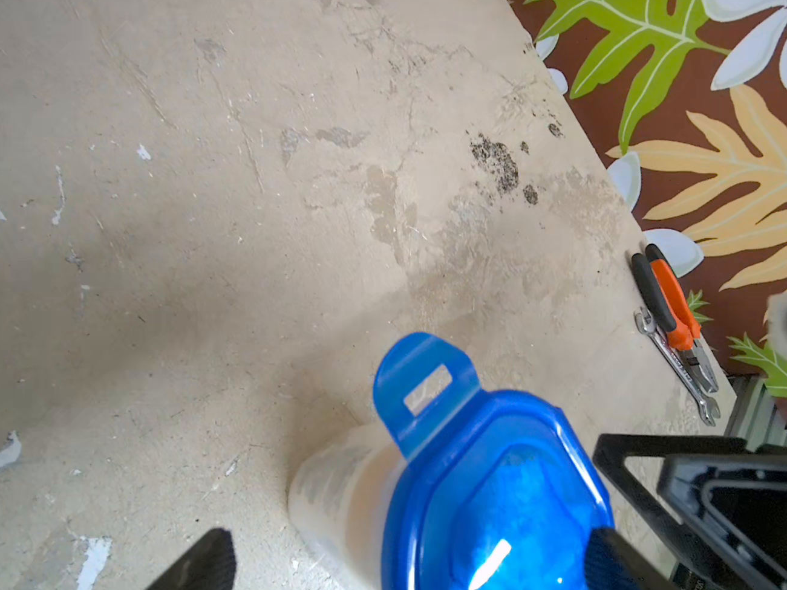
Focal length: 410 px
Relative to my gripper, is the lid on the left or the right?
Right.
Robot self-check: advance 4 cm in gripper direction; still short of the lid?
No.
